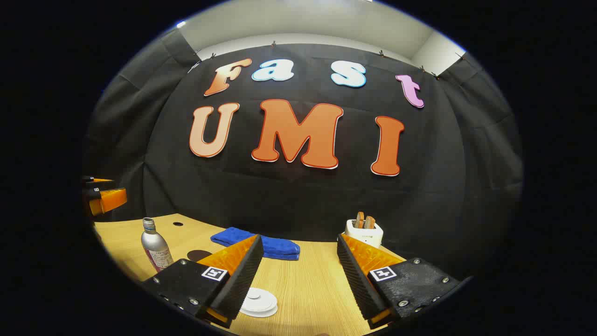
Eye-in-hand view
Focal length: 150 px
(1) Answer this for the image: the white toaster seen at x=364, y=233 closer to the camera than the point at x=178, y=192? Reply YES or NO.
Solution: YES
(2) Depth check: which is nearer the camera, the folded blue towel seen at x=281, y=248 or the point at x=365, y=270?
Solution: The point at x=365, y=270, I think.
(3) If you stretched a string from the white toaster seen at x=364, y=233 straight to the folded blue towel seen at x=281, y=248, how long would it be? Give it in millimetres. Roughly is fine.
Solution: I'd say 302 mm.
(4) How far away does the point at x=391, y=191 sit from the point where this was shot? Give it in millimetres. Roughly is fine.
Solution: Roughly 562 mm from the viewpoint.
(5) If I'm looking through this camera, how far away is the point at x=393, y=209? Give it in millimetres. Roughly is fine.
Solution: 565 mm.
(6) What is the direct line distance between the point at x=216, y=208 and the point at x=365, y=270? Give it in millimetres. Roughly is fine.
Solution: ~682 mm
(7) Find out if the point at x=194, y=178 is farther than 800 mm from the camera
Reply YES or NO.
Solution: NO
